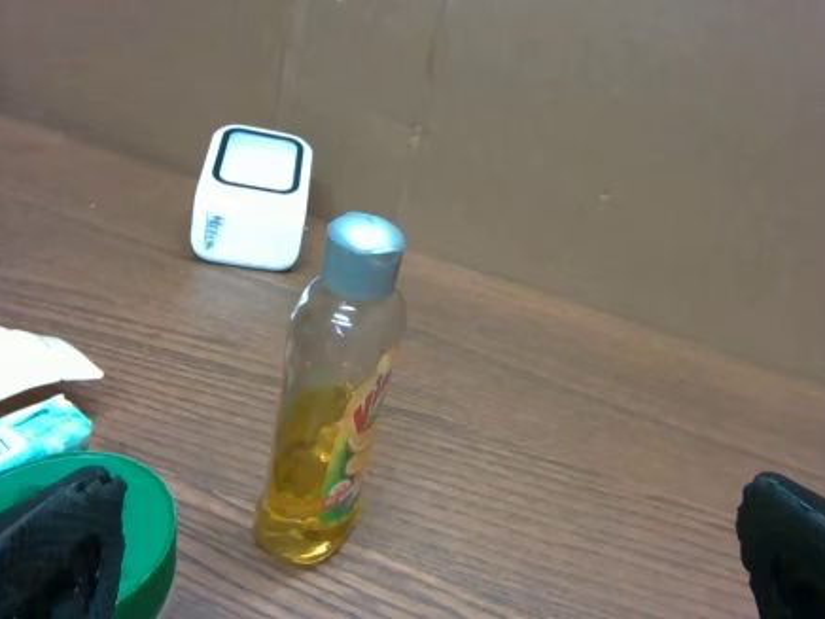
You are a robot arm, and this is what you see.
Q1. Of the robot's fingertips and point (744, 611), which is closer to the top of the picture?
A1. The robot's fingertips are closer to the top edge than point (744, 611).

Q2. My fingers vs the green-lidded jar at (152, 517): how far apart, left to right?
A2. Probably 3.7 inches left.

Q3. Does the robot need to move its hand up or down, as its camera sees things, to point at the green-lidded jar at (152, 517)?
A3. Camera frame says down.

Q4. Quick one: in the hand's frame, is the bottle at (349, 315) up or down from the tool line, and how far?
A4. Move the gripper 1.7 inches down.

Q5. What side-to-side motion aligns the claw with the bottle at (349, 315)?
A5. Just about 1.5 inches left.

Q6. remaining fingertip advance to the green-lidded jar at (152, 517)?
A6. Still 2.8 inches.

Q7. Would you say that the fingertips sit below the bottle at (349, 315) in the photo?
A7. Yes.

